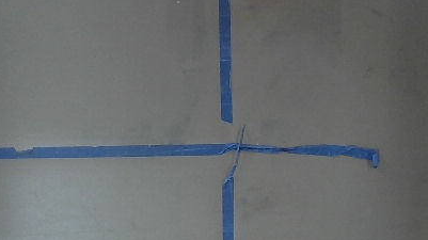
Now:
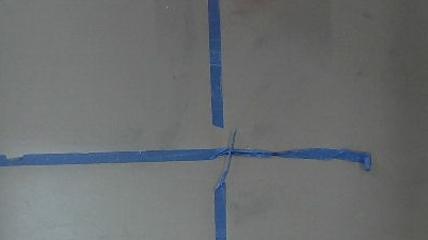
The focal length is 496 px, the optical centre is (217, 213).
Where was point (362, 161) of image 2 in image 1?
[370, 158]
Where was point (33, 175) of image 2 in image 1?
[42, 168]
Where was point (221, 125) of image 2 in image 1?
[230, 120]
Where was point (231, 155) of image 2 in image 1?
[239, 150]
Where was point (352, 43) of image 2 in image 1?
[362, 40]
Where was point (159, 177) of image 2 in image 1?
[167, 171]
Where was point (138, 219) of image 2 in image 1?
[145, 213]
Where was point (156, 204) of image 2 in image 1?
[164, 198]
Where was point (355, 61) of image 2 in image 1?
[365, 58]
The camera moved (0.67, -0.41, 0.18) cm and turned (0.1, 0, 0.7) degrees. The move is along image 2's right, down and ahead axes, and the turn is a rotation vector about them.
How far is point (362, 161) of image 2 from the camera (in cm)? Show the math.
Same point in image 1: (370, 158)
Lens distortion: small
Without the rotation = (370, 158) rotated by (-0.1, 0, -0.7) degrees = (369, 157)
Shift in x = 369 - 362 = 7 px, too small to triangulate
Depth: about 44.0 cm
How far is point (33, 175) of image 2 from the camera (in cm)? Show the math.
Same point in image 1: (42, 168)
Lens distortion: small
Without the rotation = (42, 168) rotated by (-0.1, 0, -0.7) degrees = (41, 171)
Shift in x = 41 - 33 = 8 px, too small to triangulate
Depth: about 44.3 cm
